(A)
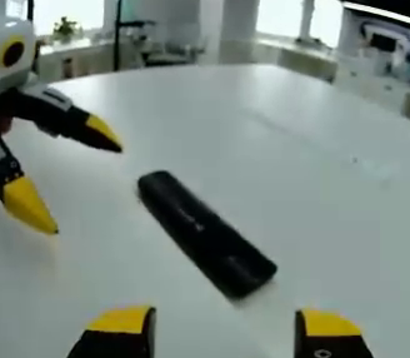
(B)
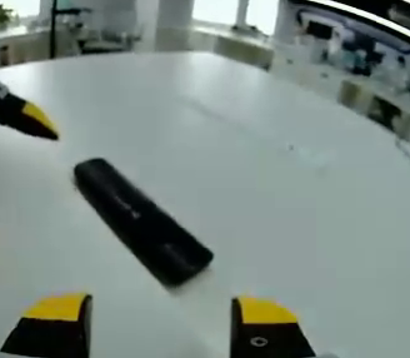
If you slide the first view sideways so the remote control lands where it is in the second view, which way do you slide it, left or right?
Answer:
left
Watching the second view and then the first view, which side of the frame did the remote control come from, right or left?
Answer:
left
